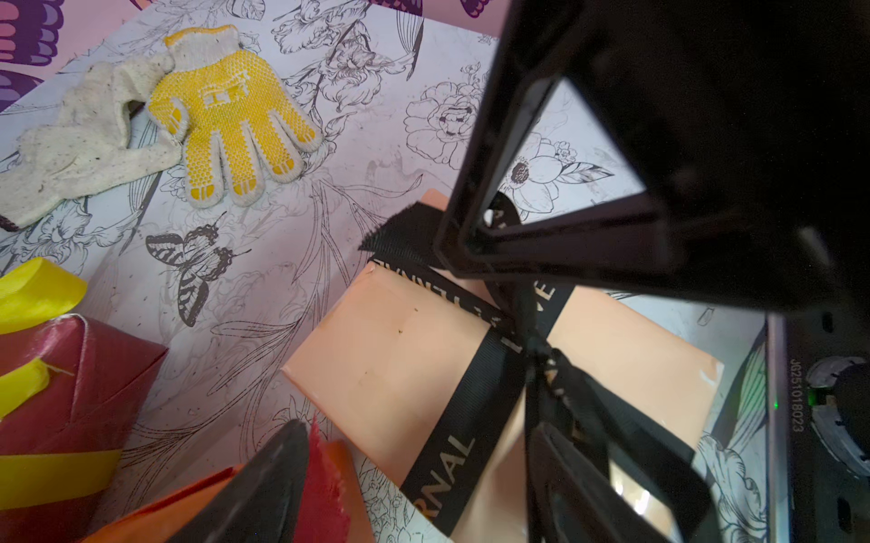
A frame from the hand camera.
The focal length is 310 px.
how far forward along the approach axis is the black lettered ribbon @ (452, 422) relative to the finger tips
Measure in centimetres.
3.0
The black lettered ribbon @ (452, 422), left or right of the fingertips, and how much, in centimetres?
1.4 to the right
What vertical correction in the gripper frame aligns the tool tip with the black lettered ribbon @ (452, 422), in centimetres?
3.2 down
